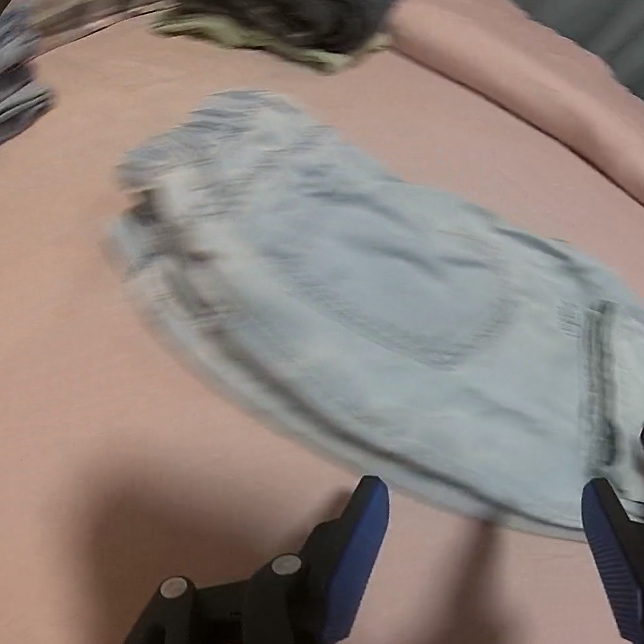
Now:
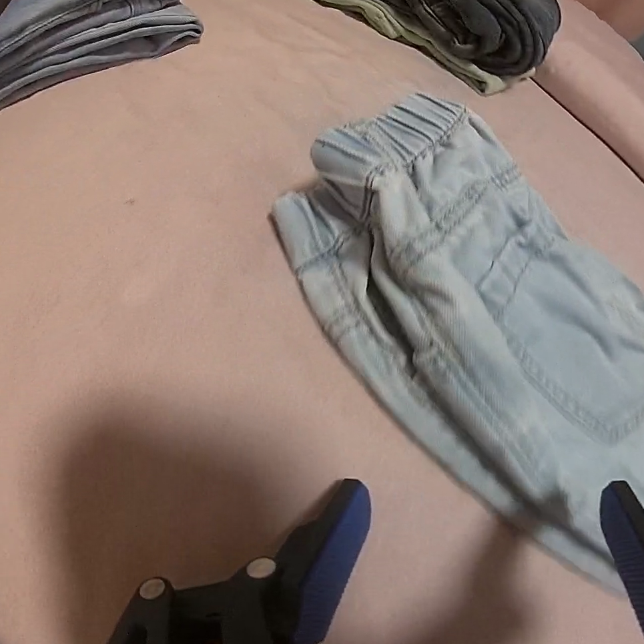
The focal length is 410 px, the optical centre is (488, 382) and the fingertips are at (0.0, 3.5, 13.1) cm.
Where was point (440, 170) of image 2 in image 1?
[231, 154]
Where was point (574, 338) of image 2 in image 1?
[389, 269]
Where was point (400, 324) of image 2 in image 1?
[197, 295]
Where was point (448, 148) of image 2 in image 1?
[243, 132]
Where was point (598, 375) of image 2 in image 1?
[422, 298]
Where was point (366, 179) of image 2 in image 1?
[152, 182]
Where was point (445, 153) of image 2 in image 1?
[238, 137]
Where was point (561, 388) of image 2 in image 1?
[374, 318]
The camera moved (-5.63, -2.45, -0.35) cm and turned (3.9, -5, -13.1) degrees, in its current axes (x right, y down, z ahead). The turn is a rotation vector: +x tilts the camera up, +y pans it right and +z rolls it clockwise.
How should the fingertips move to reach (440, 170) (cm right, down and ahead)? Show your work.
Match in image 1: (231, 154)
Lens distortion: too large to triangulate
Estimated depth ≈ 14.5 cm
Right of the camera ≈ -1.9 cm
Down from the camera ≈ -8.3 cm
From the fingertips = (right, down, depth) - fingertips = (-1.9, -8.3, 14.5) - (0.0, 3.5, 13.1) = (-1.9, -11.8, 1.4) cm
Between the fingers? no
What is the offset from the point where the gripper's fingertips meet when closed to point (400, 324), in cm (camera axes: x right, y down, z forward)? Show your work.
Match in image 1: (197, 295)
Lens distortion: too large to triangulate
Estimated depth ≈ 13.3 cm
Right of the camera = (x - centre x) × depth / focal length = (400 - 488) × 13.3 / 410 = -2.9 cm
Down from the camera = (y - centre y) × depth / focal length = (324 - 382) × 13.3 / 410 = -1.9 cm
From the fingertips = (right, down, depth) - fingertips = (-2.9, -1.9, 13.3) - (0.0, 3.5, 13.1) = (-2.9, -5.4, 0.2) cm
Between the fingers? no
